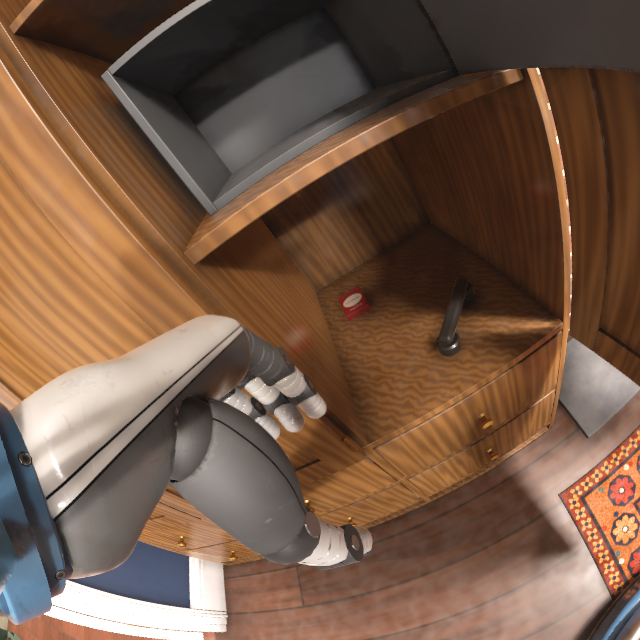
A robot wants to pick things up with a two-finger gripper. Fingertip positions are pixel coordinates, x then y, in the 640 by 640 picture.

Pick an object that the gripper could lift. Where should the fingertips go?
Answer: [[438, 323], [475, 307]]

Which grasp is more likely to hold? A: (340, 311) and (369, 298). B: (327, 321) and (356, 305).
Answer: A

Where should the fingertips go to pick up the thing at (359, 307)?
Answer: [[341, 312], [369, 295]]

